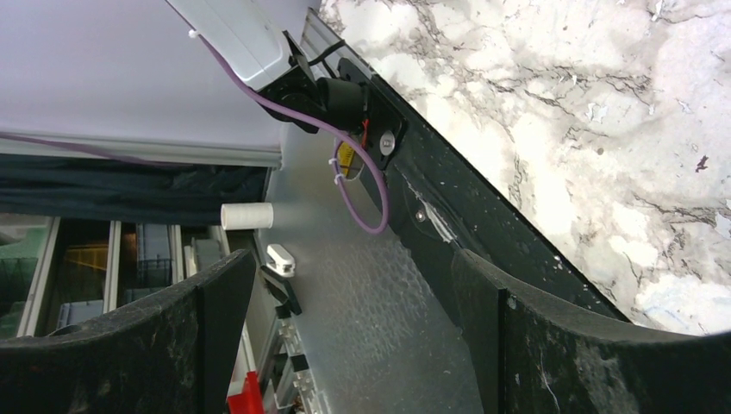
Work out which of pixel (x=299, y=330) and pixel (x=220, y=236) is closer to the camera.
pixel (x=299, y=330)
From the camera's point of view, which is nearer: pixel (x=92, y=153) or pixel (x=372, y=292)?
pixel (x=372, y=292)
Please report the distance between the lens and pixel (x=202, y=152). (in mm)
735
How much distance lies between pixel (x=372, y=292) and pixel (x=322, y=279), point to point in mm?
164
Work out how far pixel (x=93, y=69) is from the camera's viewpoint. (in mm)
590
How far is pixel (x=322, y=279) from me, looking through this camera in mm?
626
